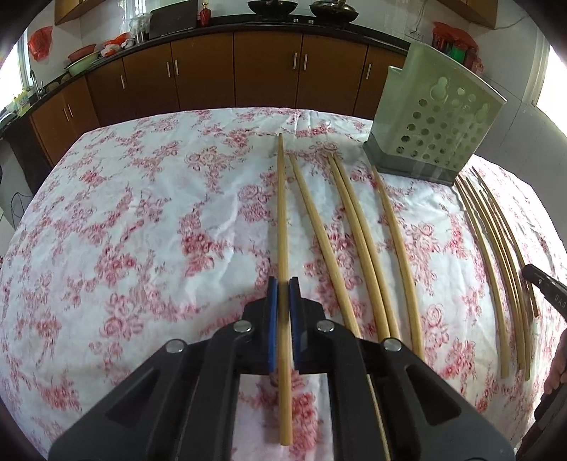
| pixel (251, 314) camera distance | 3.3 inches |
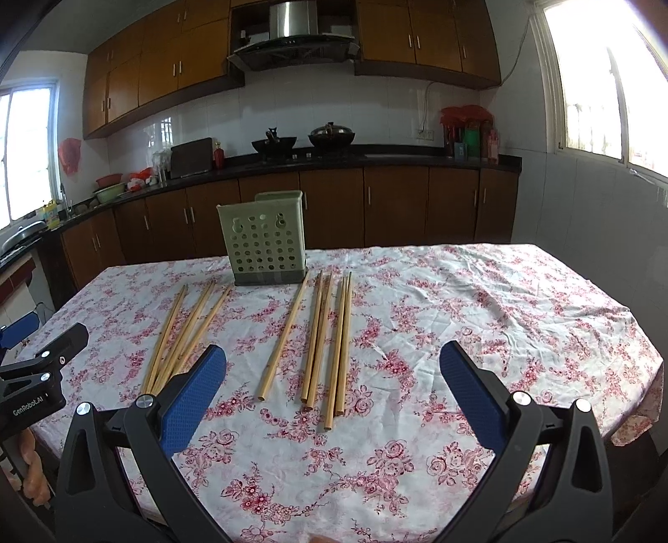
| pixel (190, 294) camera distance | 16.0 inches |
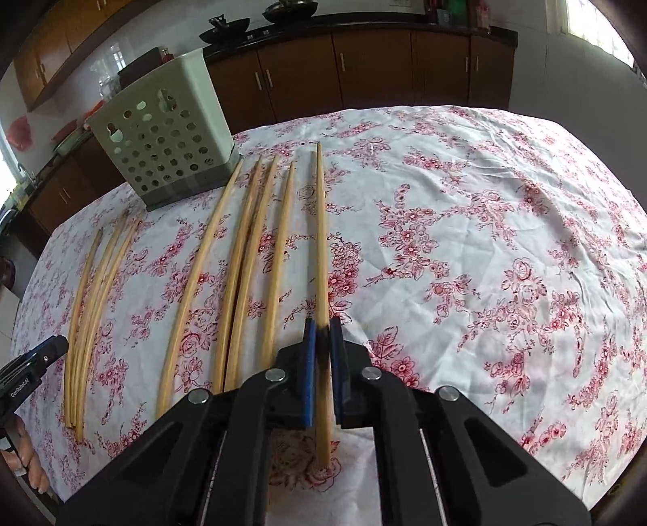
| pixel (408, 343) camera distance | 4.7 inches |
